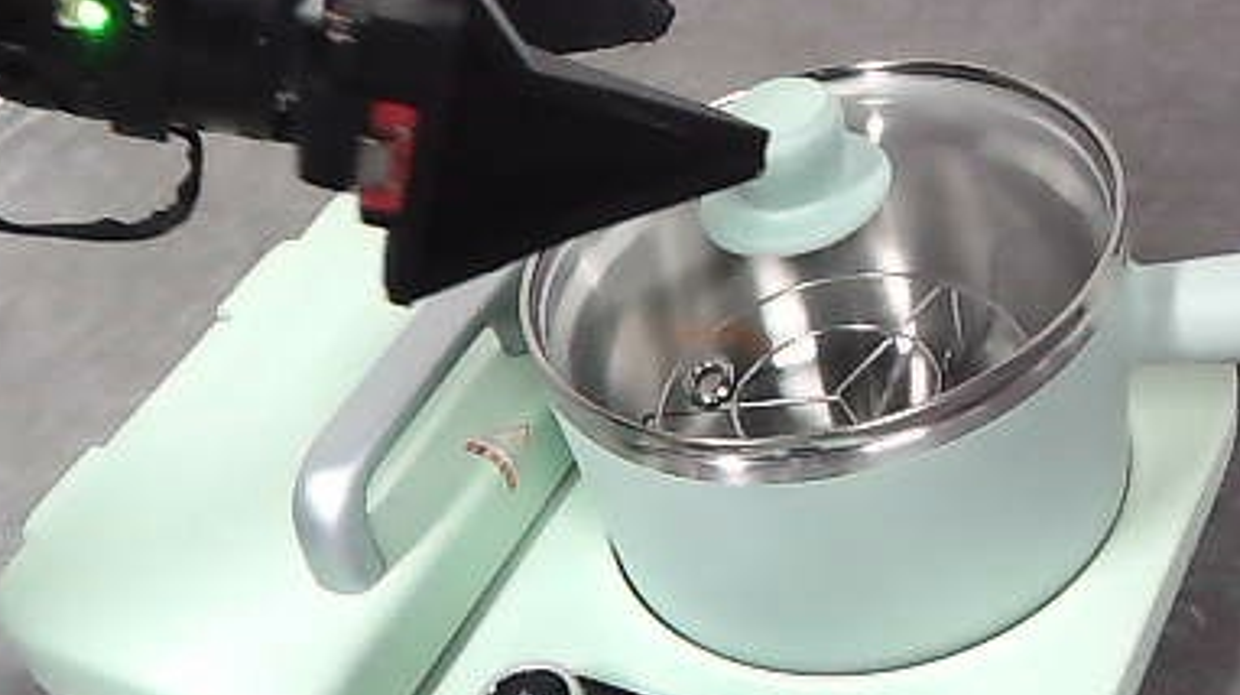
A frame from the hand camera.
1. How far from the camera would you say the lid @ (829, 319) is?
The estimated depth of the lid @ (829, 319) from the camera is 0.388 m.
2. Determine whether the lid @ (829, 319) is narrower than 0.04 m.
No
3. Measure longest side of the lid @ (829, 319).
The physical length of the lid @ (829, 319) comes to roughly 0.153 m.
